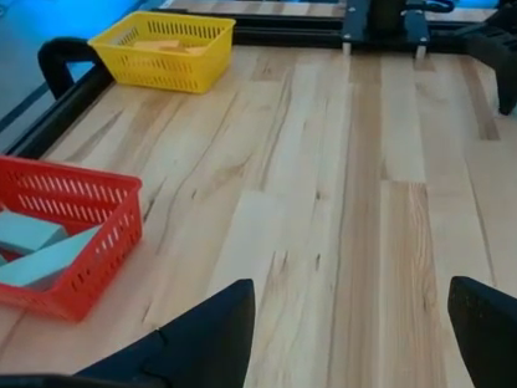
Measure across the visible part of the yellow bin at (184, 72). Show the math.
Real span ≈ 17.0 cm
Edge pixels: (89, 44), (229, 57)
Span in pixels = √((229 − 89)² + (57 − 44)²) = 141 px
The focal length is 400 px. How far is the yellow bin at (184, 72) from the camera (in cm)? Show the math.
Distance from the camera = focal length × real span / span in pixels = 400 × 17.0 / 141 = 48.2 cm
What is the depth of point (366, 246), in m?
0.341
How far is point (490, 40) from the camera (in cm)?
41.0
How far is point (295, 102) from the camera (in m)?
0.497
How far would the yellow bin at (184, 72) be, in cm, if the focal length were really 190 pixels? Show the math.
Distance from the camera = focal length × real span / span in pixels = 190 × 17.0 / 141 = 22.9 cm
